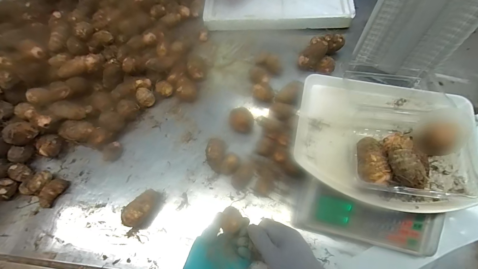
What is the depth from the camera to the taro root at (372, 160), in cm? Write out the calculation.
Opposite edges: (373, 138), (373, 183)
Real size across the view ≈ 7.3 cm
Size in pixels = 183 - 138 = 45 px
Focal length ≈ 230 px
Depth = focal length × real size / size in pixels = 230 × 7.3 / 45 = 37.3 cm
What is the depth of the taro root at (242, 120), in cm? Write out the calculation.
Opposite edges: (241, 107), (241, 133)
Real size across the view ≈ 6.3 cm
Size in pixels = 133 - 107 = 26 px
Depth = focal length × real size / size in pixels = 230 × 6.3 / 26 = 55.7 cm
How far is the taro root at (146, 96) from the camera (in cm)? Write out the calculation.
Opposite edges: (135, 97), (155, 97)
Real size across the view ≈ 5.0 cm
Size in pixels = 155 - 135 = 20 px
Depth = focal length × real size / size in pixels = 230 × 5.0 / 20 = 57.5 cm
